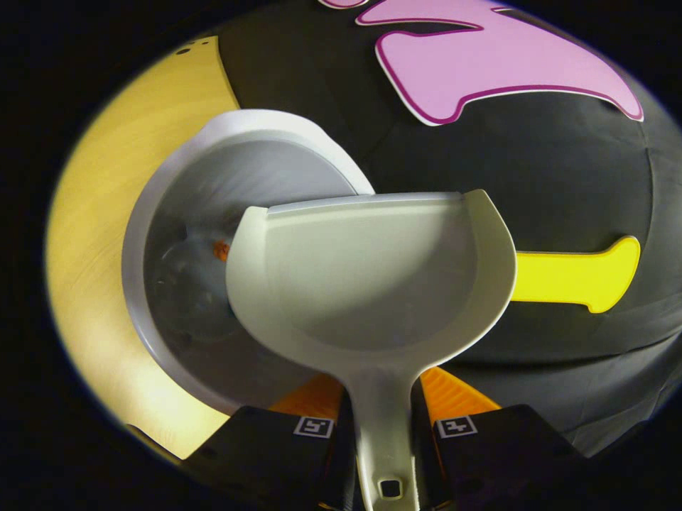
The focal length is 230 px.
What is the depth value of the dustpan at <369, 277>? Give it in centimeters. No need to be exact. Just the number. 17
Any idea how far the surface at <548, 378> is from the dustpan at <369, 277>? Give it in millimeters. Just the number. 529
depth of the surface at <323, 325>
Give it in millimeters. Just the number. 156
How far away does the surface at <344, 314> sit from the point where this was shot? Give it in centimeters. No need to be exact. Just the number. 16
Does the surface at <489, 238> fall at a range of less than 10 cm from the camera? no
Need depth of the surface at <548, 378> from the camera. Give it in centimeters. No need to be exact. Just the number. 27
